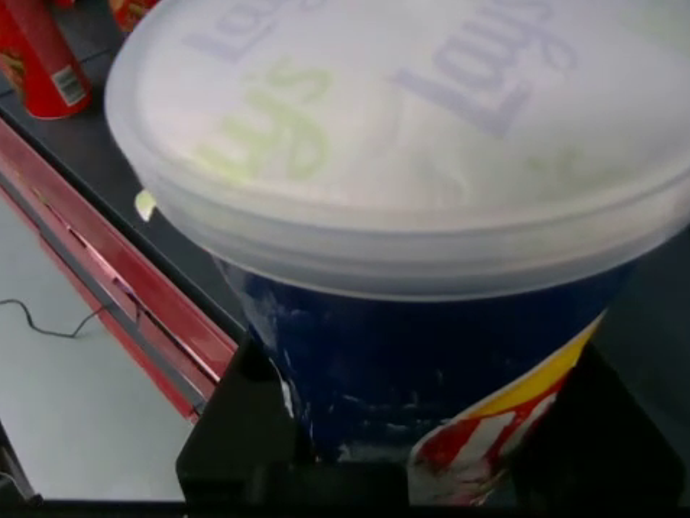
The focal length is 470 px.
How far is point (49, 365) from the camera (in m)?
1.281
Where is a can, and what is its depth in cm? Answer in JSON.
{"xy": [12, 20], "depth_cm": 41.4}
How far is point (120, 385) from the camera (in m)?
1.228
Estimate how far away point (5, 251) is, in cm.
151.2
